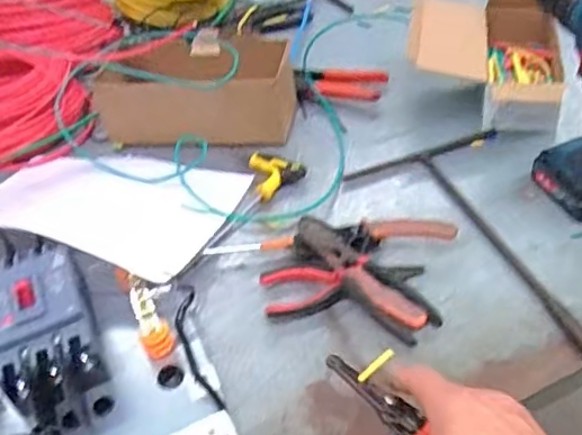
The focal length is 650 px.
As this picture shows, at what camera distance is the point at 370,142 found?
2.540 feet

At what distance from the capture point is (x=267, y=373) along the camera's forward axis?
55.6 cm

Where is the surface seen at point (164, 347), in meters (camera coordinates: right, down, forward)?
(-0.107, 0.111, 0.563)

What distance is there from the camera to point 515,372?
20.52 inches

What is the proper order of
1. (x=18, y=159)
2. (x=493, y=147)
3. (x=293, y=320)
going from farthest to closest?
1. (x=18, y=159)
2. (x=493, y=147)
3. (x=293, y=320)

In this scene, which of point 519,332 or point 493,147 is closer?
point 519,332

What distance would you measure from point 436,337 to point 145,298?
25.4 centimetres

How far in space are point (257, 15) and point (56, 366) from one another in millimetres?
666

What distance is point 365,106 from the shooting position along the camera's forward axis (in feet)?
2.684

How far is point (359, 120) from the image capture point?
80.1cm

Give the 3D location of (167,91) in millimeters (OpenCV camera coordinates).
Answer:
(-143, -147, 761)

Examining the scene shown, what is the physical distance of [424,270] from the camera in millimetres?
611

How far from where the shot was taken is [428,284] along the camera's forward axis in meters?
0.598

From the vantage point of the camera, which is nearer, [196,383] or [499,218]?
[196,383]

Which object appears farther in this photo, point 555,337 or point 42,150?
point 42,150

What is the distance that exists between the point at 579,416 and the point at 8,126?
3.324ft

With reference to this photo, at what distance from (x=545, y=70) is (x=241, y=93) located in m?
0.378

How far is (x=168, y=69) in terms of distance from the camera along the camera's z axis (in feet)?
2.667

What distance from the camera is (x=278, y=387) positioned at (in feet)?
1.792

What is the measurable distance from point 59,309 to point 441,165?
419mm

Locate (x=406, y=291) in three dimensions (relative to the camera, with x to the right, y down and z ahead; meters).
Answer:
(0.107, 0.068, 0.593)

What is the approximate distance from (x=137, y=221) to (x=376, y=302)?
0.257m

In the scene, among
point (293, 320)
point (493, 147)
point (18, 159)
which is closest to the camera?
point (293, 320)
